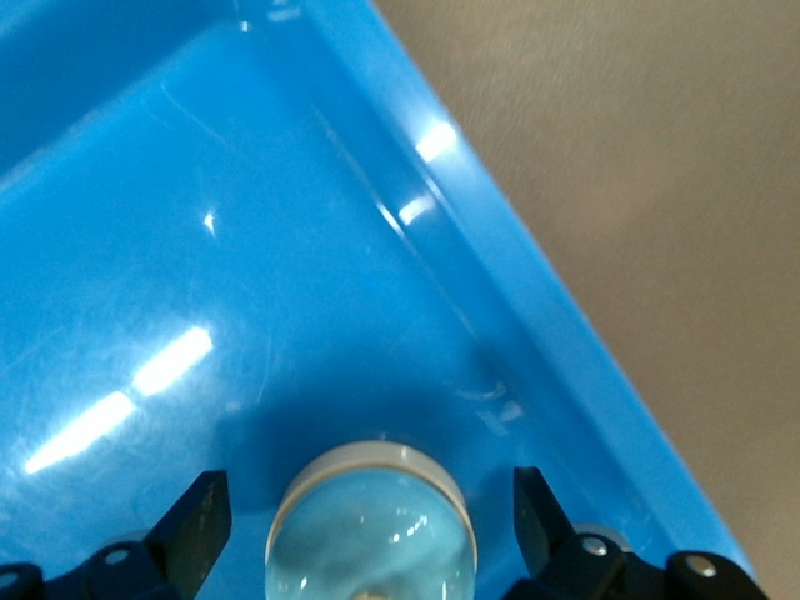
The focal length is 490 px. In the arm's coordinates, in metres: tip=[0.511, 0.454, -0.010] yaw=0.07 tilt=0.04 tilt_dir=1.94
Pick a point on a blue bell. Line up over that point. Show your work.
Blue bell: pixel (371, 530)
Going straight down, the gripper lands at: (370, 478)
Gap right in the picture: about 0.003 m
Gap up in the picture: about -0.004 m
Picture right, in the arm's axes = (cos(yaw), sin(yaw)) = (cos(0.07), sin(0.07)) = (0.998, 0.070)
Picture up, in the arm's axes = (-sin(yaw), cos(yaw)) = (-0.070, 0.998)
Move = gap right * picture right + gap up * picture up = 0.003 * (0.998, 0.070) + (-0.004) * (-0.070, 0.998) = (0.003, -0.004) m
Target = tip + move = (0.511, 0.454) + (0.003, -0.004) = (0.514, 0.450) m
Distance to move = sqrt(0.003^2 + (-0.004)^2) = 0.005 m
Lined up before the move (within 0.02 m)? 0.005 < 0.02, so yes
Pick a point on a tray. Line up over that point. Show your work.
Tray: pixel (311, 249)
Going straight down, the gripper lands at: (370, 478)
Gap right in the picture: about -0.016 m
Gap up in the picture: about 0.076 m
Picture right, in the arm's axes = (cos(yaw), sin(yaw)) = (cos(0.07), sin(0.07)) = (0.998, 0.070)
Picture up, in the arm's axes = (-sin(yaw), cos(yaw)) = (-0.070, 0.998)
Move = gap right * picture right + gap up * picture up = -0.016 * (0.998, 0.070) + 0.076 * (-0.070, 0.998) = (-0.021, 0.075) m
Target = tip + move = (0.511, 0.454) + (-0.021, 0.075) = (0.490, 0.529) m
Distance to move = sqrt((-0.021)^2 + 0.075^2) = 0.078 m
Lined up before the move (within 0.02 m)? 0.078 >= 0.02, so no
